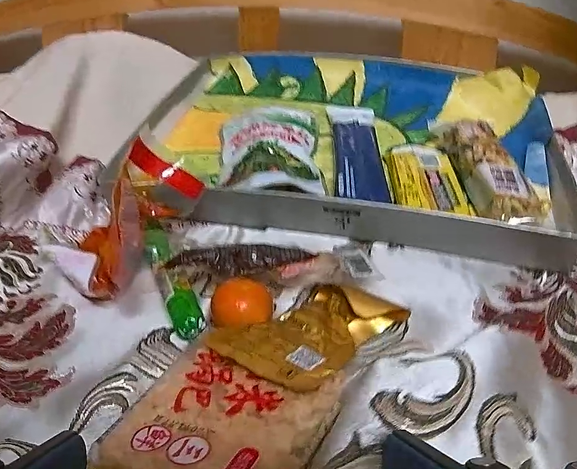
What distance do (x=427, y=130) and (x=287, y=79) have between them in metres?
0.16

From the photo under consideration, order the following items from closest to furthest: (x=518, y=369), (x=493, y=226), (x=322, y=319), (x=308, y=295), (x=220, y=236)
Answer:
(x=518, y=369)
(x=322, y=319)
(x=308, y=295)
(x=493, y=226)
(x=220, y=236)

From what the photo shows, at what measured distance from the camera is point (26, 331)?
22.9 centimetres

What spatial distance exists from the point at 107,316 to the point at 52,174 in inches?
7.71

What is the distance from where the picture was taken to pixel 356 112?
0.43 metres

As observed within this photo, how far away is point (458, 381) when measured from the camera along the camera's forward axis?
0.558 ft

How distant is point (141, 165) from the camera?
0.897 ft

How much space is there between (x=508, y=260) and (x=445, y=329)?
0.272 ft

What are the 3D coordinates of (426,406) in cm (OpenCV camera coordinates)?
(5.3, 6.2, 16.0)

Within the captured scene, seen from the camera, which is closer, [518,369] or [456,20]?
[518,369]

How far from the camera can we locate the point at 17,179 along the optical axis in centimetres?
34.0

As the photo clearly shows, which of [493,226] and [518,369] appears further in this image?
[493,226]

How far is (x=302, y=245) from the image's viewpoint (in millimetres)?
302

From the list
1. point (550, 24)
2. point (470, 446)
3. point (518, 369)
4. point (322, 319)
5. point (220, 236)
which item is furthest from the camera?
point (550, 24)

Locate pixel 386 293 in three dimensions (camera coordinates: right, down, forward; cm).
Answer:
(5.7, 3.3, 26.3)

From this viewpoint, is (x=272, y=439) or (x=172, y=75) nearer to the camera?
(x=272, y=439)

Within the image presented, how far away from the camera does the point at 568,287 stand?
0.797 ft

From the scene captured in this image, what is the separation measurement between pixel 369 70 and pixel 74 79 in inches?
12.18

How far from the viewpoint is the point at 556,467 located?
134 mm

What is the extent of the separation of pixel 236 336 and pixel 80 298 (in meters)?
0.11

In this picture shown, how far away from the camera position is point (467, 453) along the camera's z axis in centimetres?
14.0

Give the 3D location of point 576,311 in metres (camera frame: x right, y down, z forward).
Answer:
(0.165, 0.034, 0.223)

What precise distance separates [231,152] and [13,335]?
226mm
